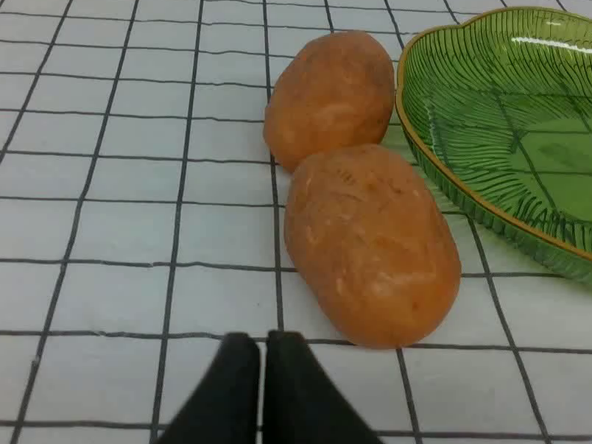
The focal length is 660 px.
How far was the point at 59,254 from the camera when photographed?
0.292 metres

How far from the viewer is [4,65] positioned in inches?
15.73

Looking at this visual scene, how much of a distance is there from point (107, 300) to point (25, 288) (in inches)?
1.39

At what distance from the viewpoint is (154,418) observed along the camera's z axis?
0.240 metres

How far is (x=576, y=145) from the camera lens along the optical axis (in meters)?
0.396

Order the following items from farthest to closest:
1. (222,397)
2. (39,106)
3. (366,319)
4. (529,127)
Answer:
(529,127)
(39,106)
(366,319)
(222,397)

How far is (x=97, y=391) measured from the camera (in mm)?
245

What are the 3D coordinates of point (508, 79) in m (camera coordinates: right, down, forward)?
(0.132, -0.089, 0.426)

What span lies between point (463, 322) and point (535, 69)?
21.1 centimetres

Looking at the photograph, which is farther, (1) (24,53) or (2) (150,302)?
(1) (24,53)

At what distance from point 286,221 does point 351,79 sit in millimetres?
91

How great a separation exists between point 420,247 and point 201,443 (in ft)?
0.580

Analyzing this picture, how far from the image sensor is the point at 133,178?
335 millimetres

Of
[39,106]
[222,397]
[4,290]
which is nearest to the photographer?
[222,397]

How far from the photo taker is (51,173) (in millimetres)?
331

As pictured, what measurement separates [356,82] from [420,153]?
0.046 meters

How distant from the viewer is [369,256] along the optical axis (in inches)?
9.45

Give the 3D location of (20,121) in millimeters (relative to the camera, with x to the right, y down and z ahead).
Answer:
(-152, -56, 360)

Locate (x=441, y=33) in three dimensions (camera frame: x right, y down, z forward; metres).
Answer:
(0.088, -0.115, 0.411)

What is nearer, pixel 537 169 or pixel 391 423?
pixel 391 423

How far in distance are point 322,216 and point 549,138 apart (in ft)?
0.672

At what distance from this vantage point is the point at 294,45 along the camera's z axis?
457 mm

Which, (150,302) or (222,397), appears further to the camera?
(150,302)
